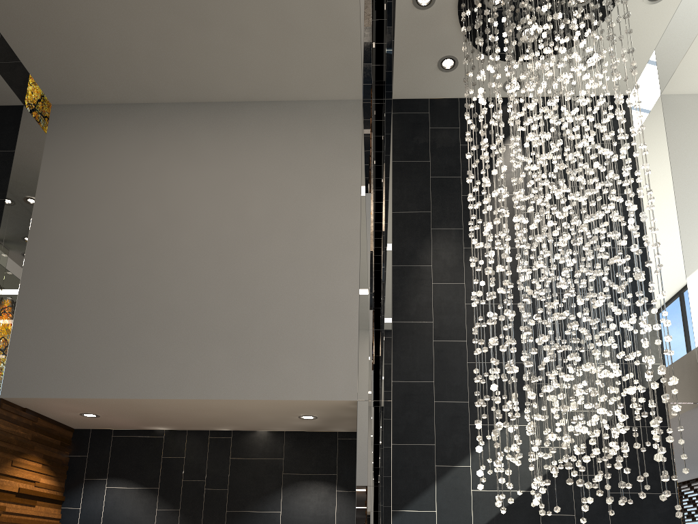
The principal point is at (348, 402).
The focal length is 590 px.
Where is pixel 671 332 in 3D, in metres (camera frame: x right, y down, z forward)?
(2.82, -0.62, 5.15)

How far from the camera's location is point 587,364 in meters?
3.58

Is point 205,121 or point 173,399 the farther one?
point 205,121

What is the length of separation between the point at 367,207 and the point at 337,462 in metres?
2.61

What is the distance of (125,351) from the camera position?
533cm

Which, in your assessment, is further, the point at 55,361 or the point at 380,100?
the point at 380,100

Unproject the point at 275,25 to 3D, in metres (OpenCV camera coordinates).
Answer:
(-0.64, -3.28, 5.12)

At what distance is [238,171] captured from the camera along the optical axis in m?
5.76

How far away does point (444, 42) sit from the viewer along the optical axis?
17.2 ft

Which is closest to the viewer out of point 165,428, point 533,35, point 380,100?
point 533,35

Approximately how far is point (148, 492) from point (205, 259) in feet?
8.40

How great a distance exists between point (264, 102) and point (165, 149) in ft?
3.63

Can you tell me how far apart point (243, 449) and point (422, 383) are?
2.27 metres

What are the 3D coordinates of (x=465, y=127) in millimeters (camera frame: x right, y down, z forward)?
(1149, -2711, 5777)

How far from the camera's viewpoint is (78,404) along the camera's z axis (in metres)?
5.47

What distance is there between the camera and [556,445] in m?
4.94

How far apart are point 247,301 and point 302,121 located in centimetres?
201

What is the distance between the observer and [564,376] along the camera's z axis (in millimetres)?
3471

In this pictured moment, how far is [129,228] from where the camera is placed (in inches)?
223

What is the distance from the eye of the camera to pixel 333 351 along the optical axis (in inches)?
206

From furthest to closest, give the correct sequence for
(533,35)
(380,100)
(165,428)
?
(165,428) → (380,100) → (533,35)

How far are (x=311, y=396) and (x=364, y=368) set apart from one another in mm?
530

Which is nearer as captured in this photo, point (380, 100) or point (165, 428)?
point (380, 100)
